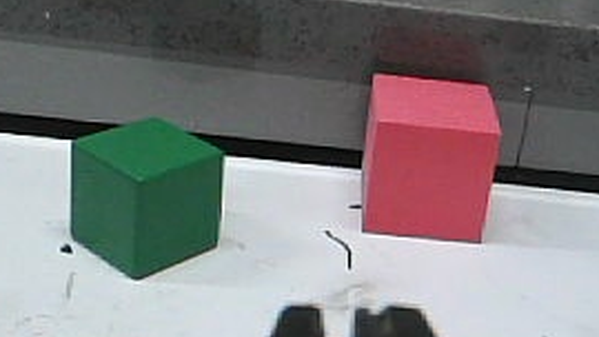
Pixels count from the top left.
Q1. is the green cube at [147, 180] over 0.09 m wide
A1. No.

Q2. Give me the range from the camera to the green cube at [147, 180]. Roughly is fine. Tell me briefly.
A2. Estimated at 0.45 m.

